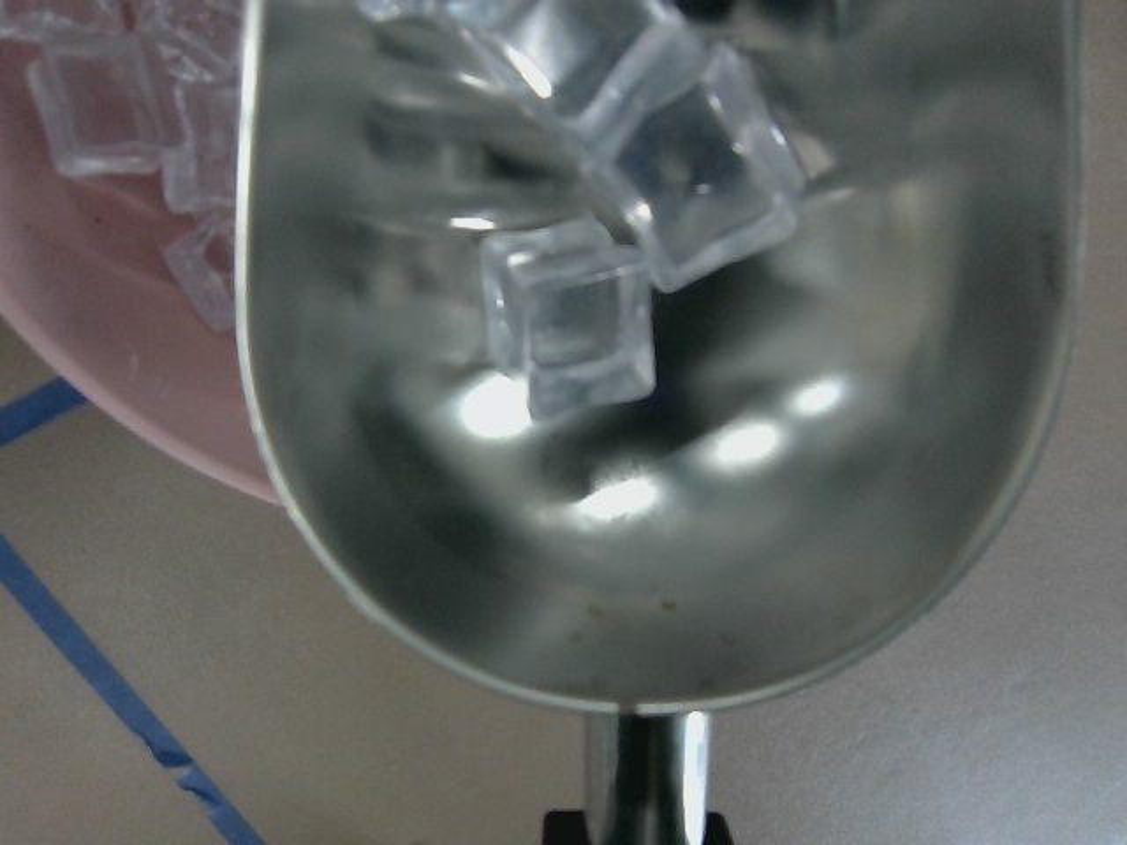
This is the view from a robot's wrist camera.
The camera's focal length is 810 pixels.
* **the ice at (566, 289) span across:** 2.3 cm.
